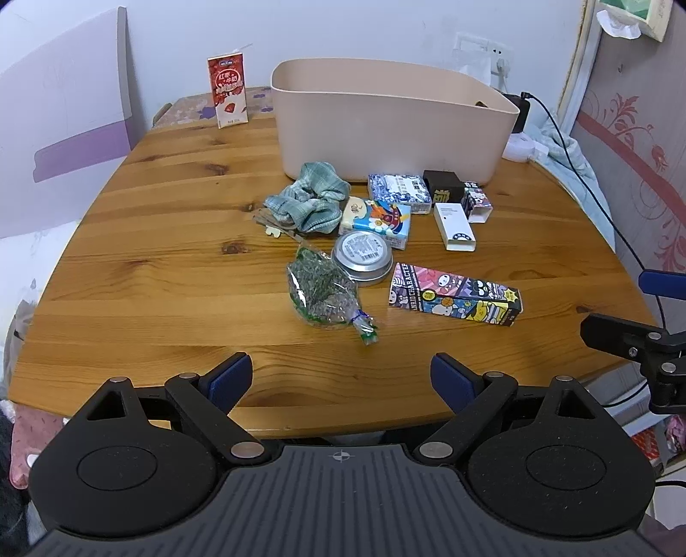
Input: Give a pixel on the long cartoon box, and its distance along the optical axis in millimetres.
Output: 455,296, 236 millimeters
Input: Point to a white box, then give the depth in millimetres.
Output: 455,221, 309 millimeters
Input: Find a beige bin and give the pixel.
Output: 386,129
